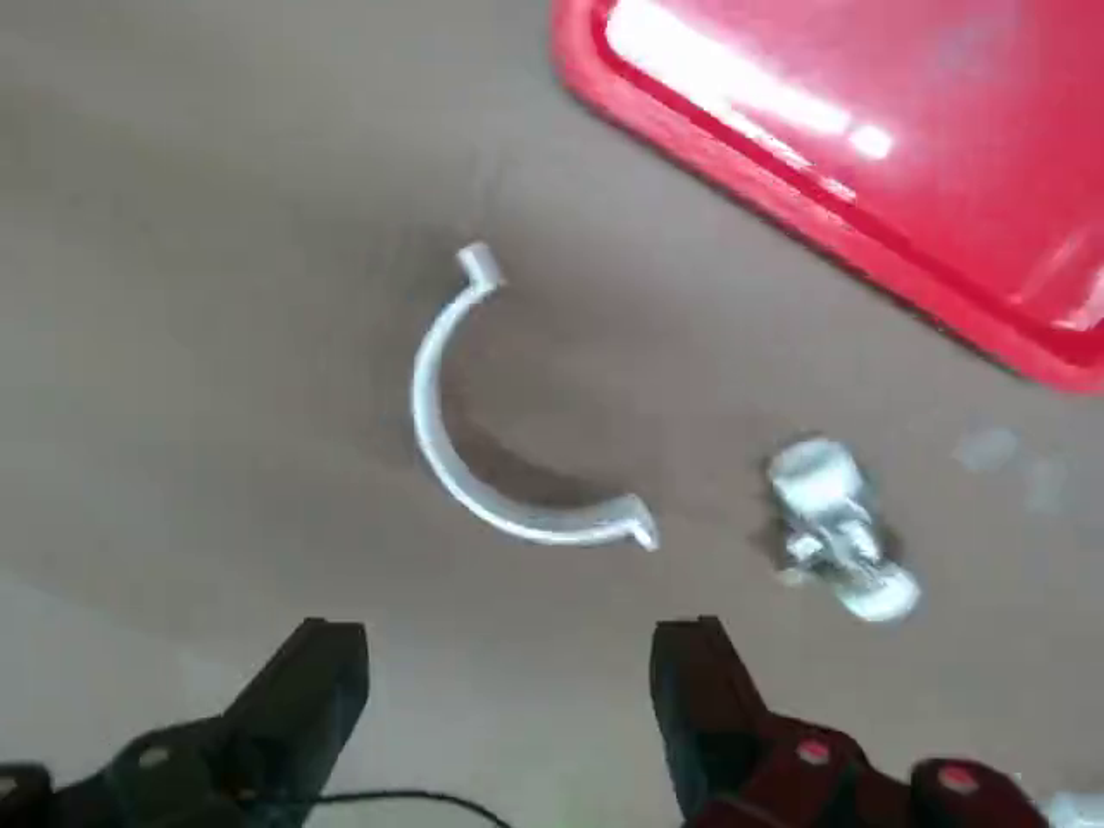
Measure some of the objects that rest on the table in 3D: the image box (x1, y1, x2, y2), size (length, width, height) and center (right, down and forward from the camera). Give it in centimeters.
- curved white metal bracket: [411, 242, 659, 550]; [19.8, 9.5, 1.9]; [-2.6, 1.2, 38.6] cm

